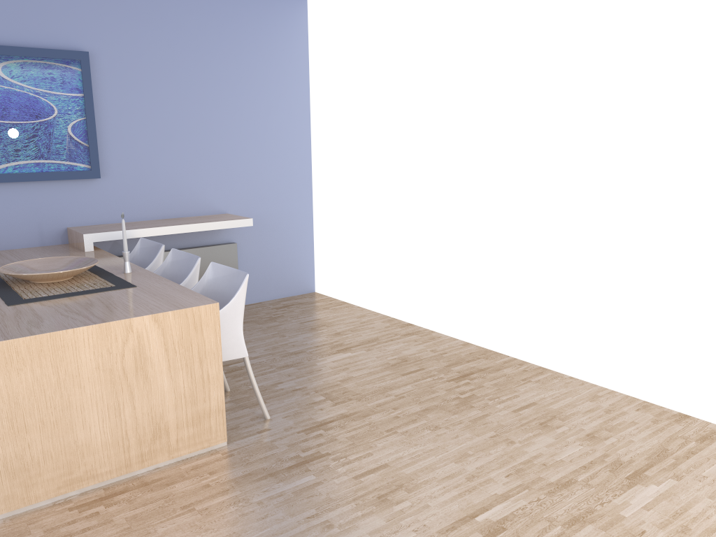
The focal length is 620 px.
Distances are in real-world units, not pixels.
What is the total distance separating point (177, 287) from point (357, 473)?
1304 mm

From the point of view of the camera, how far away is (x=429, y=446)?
298cm

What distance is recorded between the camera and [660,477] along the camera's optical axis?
2.68 meters

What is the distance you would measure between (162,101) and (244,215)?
3.81 feet

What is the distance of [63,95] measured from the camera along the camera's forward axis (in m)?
4.39

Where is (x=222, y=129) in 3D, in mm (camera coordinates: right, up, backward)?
(-1146, 1175, -5225)

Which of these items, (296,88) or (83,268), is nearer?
(83,268)

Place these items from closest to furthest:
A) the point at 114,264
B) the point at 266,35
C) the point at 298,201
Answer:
the point at 114,264
the point at 266,35
the point at 298,201

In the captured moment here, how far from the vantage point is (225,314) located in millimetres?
3084

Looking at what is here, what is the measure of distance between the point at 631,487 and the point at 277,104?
4.18 metres

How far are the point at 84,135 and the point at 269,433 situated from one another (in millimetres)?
2744

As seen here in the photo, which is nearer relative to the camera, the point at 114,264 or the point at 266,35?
the point at 114,264

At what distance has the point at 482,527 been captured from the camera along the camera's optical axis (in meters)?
2.36

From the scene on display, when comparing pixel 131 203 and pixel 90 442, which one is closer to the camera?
pixel 90 442

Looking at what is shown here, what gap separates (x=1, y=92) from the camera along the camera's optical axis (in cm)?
416

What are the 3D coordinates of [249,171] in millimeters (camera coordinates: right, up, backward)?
(-948, 850, -5443)

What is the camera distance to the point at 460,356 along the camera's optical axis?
4217 mm

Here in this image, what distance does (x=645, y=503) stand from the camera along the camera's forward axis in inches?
98.2

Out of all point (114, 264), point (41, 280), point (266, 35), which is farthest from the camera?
point (266, 35)

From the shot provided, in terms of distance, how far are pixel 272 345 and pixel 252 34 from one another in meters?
2.66

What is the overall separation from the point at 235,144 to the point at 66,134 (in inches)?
53.7

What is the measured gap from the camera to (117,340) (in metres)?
2.62

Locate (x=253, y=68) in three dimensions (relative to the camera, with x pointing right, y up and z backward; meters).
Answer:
(-0.90, 1.71, -5.32)
